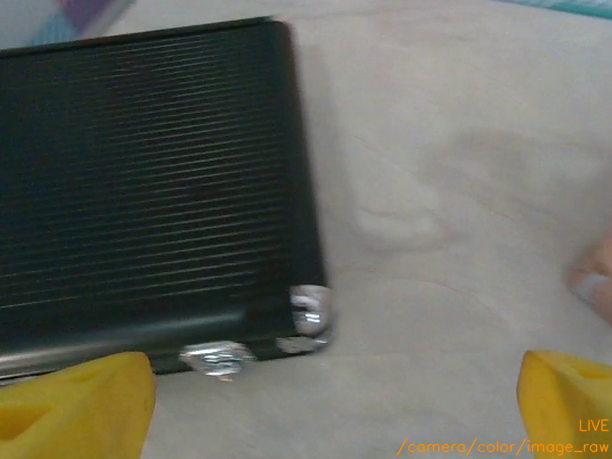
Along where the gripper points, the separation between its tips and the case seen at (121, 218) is 5 inches.
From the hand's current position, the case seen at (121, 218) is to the left.
